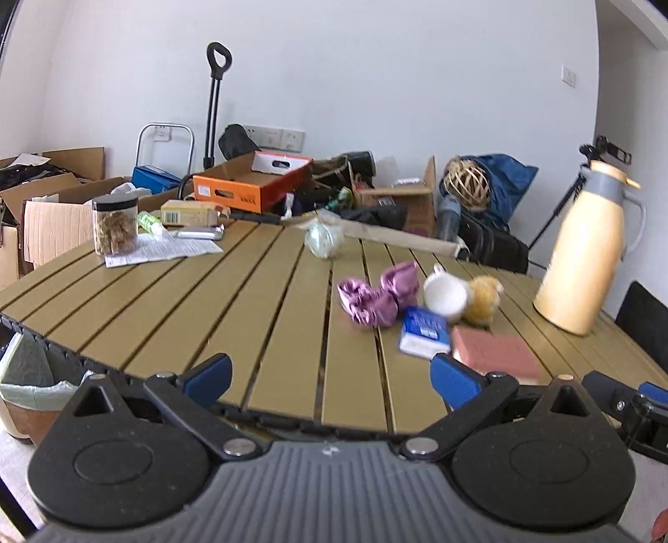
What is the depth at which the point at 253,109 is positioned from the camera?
3.647ft

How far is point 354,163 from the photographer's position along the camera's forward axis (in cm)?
102.7

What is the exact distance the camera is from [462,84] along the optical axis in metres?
1.033

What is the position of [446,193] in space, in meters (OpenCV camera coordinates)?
(0.446, -0.337, 1.130)

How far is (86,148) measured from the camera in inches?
43.52

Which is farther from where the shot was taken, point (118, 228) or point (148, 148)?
point (148, 148)

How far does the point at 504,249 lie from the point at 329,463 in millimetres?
1034

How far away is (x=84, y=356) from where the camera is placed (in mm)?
224

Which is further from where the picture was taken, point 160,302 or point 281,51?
point 281,51

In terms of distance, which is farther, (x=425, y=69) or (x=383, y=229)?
(x=425, y=69)

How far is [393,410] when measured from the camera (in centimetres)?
25.2

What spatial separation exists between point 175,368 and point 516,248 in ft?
3.364

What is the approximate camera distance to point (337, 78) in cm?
105.7

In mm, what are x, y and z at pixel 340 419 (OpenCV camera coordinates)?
(7, 113, 235)

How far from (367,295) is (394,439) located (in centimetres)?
18.0

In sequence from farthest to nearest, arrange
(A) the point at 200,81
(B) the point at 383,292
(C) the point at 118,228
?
1. (A) the point at 200,81
2. (C) the point at 118,228
3. (B) the point at 383,292

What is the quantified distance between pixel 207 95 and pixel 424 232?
104.2 cm

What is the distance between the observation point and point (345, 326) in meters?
0.369

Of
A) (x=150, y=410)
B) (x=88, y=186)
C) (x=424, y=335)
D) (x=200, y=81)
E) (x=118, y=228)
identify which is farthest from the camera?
(x=200, y=81)

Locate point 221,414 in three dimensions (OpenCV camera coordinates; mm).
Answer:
(-88, 107, 219)

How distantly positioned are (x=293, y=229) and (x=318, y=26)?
0.950m

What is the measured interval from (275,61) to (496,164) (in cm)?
97.3

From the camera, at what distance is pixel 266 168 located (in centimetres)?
102.6
